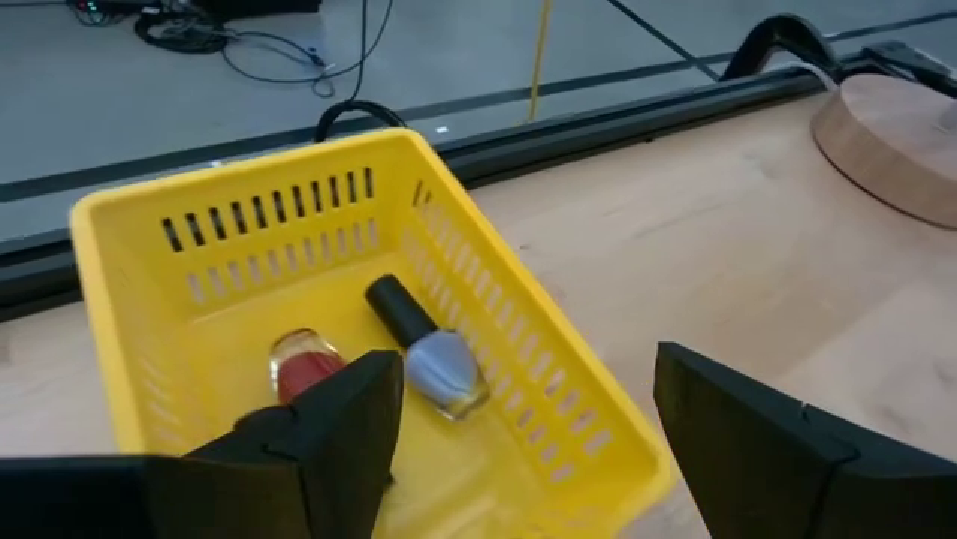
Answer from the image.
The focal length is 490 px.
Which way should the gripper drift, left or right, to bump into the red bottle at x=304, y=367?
left
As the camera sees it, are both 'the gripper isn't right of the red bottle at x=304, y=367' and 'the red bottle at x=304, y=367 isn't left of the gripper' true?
no
